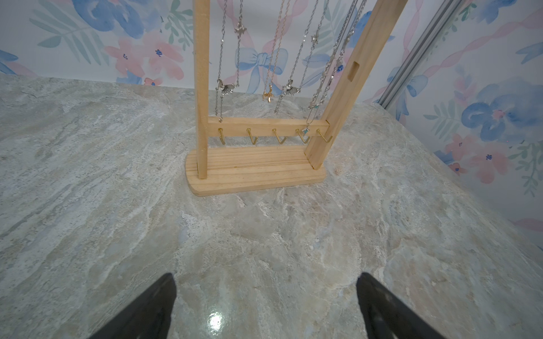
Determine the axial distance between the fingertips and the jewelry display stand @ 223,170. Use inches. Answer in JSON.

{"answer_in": 8.4}

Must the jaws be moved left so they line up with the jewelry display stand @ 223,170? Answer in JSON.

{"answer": true}

